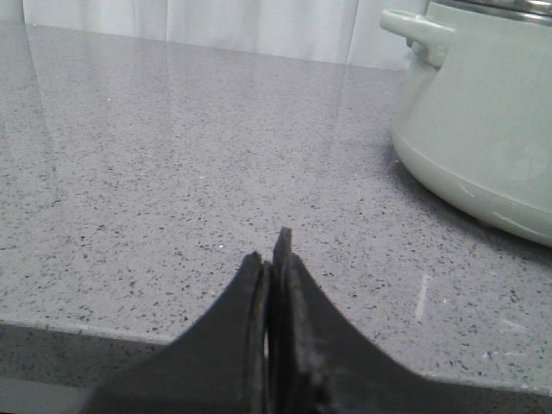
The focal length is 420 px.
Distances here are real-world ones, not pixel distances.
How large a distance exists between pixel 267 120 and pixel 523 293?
28.8cm

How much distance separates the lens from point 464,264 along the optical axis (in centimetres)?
25.2

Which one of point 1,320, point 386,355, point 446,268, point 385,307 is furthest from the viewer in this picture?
point 446,268

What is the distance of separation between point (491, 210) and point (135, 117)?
318mm

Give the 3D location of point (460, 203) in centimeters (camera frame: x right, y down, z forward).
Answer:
(12.2, 1.1, 28.4)

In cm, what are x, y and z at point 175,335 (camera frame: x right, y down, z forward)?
(-4.4, 6.4, 18.4)

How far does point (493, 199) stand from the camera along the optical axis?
259 millimetres

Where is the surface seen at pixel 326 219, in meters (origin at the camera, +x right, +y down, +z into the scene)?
(0.033, 0.021, 0.281)

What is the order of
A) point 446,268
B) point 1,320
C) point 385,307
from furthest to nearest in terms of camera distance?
1. point 446,268
2. point 385,307
3. point 1,320

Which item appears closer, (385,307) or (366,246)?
(385,307)

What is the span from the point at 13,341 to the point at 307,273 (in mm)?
150

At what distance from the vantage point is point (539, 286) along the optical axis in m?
0.24

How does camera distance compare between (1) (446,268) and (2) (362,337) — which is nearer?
(2) (362,337)

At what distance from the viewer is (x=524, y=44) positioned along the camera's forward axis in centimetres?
23.1

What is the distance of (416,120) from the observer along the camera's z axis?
0.31 meters

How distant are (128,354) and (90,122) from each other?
0.27m

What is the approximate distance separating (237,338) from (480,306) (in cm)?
18.8

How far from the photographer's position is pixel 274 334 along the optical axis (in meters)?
0.11

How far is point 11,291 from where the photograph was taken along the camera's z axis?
0.648 ft

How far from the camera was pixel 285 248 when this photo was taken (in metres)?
0.12

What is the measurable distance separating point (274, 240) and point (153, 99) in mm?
281

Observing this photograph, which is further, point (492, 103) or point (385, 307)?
point (492, 103)

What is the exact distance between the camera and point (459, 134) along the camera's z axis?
0.27 metres
